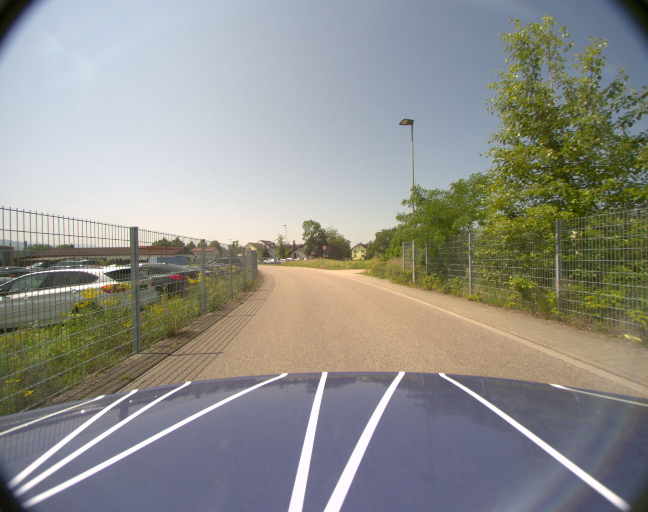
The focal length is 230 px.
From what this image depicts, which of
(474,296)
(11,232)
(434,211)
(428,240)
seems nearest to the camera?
(11,232)

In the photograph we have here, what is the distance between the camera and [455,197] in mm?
7907

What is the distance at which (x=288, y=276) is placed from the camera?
781 inches

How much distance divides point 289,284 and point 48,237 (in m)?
12.0

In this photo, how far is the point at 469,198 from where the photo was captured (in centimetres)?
885

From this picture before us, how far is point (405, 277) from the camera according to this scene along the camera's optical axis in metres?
11.3

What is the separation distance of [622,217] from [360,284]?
9702 millimetres

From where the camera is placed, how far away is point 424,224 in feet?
27.3

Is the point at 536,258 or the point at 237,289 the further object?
the point at 237,289

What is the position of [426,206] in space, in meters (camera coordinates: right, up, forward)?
(3.85, 1.98, 8.62)

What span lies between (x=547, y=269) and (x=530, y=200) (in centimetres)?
175

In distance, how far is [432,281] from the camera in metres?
9.31

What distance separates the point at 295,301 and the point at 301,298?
58cm

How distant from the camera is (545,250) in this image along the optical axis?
4958mm

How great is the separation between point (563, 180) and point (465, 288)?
3710 millimetres

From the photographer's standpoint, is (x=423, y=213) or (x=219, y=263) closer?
(x=219, y=263)

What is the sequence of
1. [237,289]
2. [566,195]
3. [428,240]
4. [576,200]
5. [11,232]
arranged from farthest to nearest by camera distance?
1. [237,289]
2. [428,240]
3. [566,195]
4. [576,200]
5. [11,232]

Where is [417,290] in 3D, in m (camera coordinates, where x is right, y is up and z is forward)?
(3.98, -1.38, 9.79)

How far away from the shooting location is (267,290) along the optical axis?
12.0 meters

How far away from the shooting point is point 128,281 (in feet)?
12.0

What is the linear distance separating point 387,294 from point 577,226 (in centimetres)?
595

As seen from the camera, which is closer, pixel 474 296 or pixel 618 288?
pixel 618 288

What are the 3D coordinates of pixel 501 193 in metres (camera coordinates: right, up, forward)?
(4.95, 1.83, 6.39)
